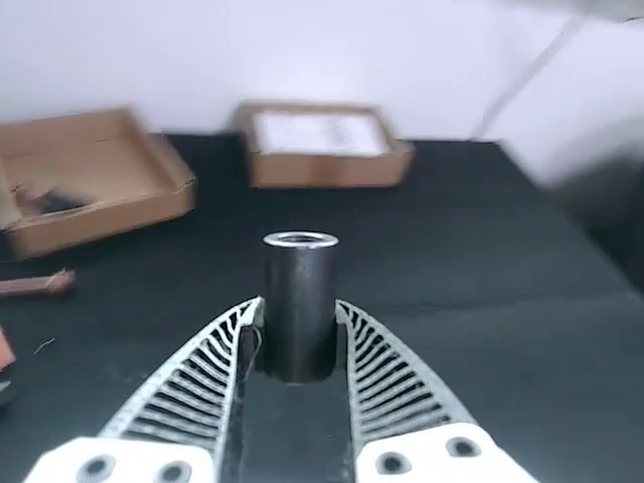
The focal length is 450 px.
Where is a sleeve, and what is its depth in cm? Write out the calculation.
Pixel: (301, 288)
Opposite edges: (264, 305), (335, 309)
Size in pixels = √((335 − 264)² + (309 − 305)²) = 71 px
True size ≈ 2.0 cm
Distance from the camera = focal length × true size / size in pixels = 450 × 2.0 / 71 = 12.7 cm
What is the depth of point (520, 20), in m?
0.587
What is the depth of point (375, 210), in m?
0.546
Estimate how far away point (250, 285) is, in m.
0.430
